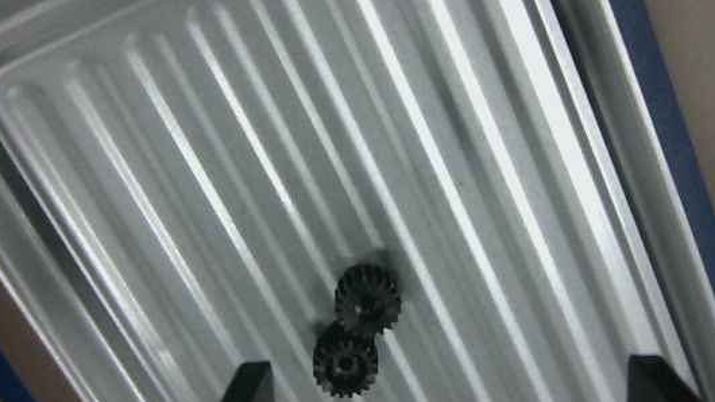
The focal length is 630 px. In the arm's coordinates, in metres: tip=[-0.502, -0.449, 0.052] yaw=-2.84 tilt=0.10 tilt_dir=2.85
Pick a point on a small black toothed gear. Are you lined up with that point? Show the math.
Small black toothed gear: pixel (366, 292)
Where the gripper would land: (424, 299)
Error right in the image ≈ -0.020 m
Error up in the image ≈ 0.007 m
Image right, in the arm's axes = (cos(yaw), sin(yaw)) = (cos(-2.84), sin(-2.84)) = (-0.955, -0.297)
Image up, in the arm's axes = (-sin(yaw), cos(yaw)) = (0.297, -0.955)
Move = error right · image right + error up · image up = -0.020 · (-0.955, -0.297) + 0.007 · (0.297, -0.955) = (0.021, -0.001) m
Target = tip + move = (-0.502, -0.449) + (0.021, -0.001) = (-0.481, -0.450) m
Distance to move = √(0.021² + (-0.001)²) = 0.021 m
Lined up (within 0.02 m)? 0.021 ≥ 0.02, so no
